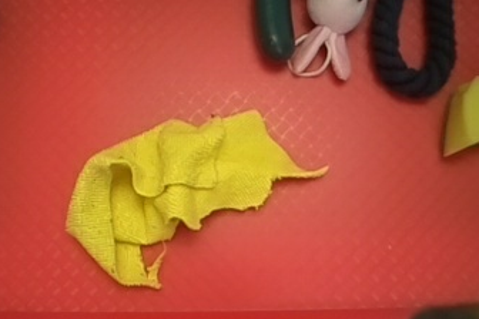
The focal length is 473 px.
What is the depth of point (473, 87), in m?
0.27
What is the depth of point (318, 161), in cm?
28.0
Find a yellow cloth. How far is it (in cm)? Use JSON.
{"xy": [167, 195], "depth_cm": 23.8}
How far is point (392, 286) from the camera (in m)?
0.28
